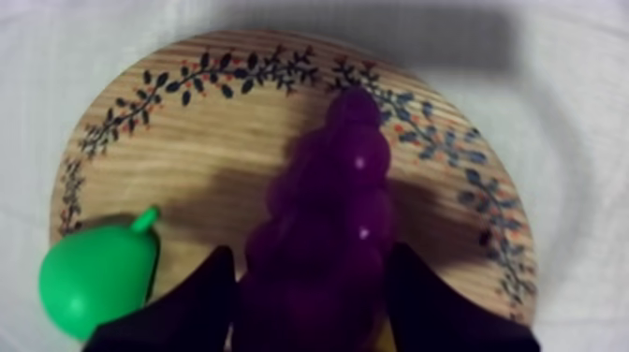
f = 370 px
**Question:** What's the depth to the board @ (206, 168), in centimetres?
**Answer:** 17.6

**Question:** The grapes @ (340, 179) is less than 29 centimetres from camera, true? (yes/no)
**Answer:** Yes.

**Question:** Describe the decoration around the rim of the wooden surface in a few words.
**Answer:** dark leafy sprigs with small red berries

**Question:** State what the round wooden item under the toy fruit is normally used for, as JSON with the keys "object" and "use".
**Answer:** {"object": "round wooden plate or board", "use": "holding or serving food"}

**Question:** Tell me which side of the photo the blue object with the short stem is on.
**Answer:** The object with the short stem is green, not blue, and it is on the left side.

